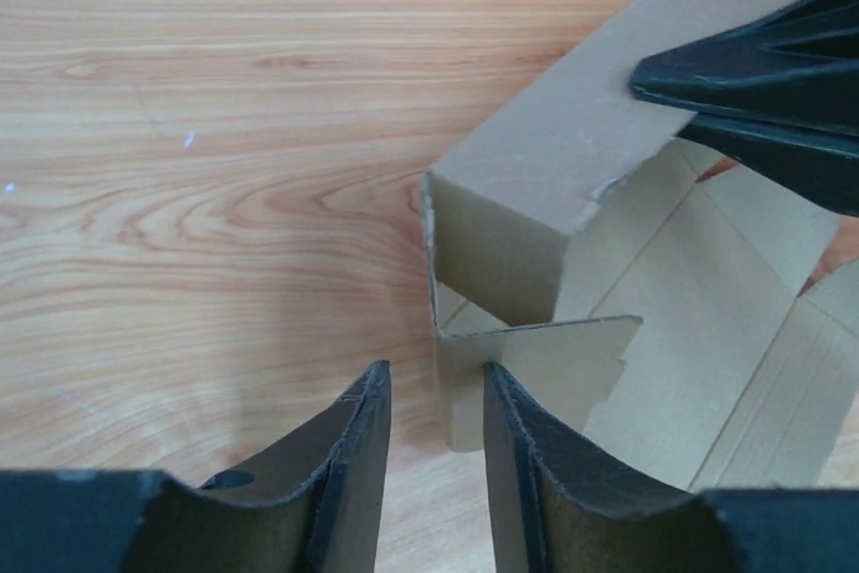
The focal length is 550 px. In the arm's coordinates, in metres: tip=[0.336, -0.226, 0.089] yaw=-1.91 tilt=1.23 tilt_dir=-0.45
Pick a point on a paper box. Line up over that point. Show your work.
Paper box: pixel (619, 272)
Where the gripper would land: (435, 374)
Error right in the image ≈ 0.122 m
Error up in the image ≈ 0.076 m
Image right, in the arm's axes = (cos(yaw), sin(yaw)) = (cos(-1.91), sin(-1.91)) = (-0.333, -0.943)
Image up, in the arm's axes = (-sin(yaw), cos(yaw)) = (0.943, -0.333)
Move = error right * image right + error up * image up = 0.122 * (-0.333, -0.943) + 0.076 * (0.943, -0.333) = (0.031, -0.140) m
Target = tip + move = (0.336, -0.226) + (0.031, -0.140) = (0.367, -0.366) m
Length of the move = sqrt(0.031^2 + (-0.140)^2) = 0.143 m
Lined up to begin with (within 0.02 m)? 0.143 >= 0.02, so no
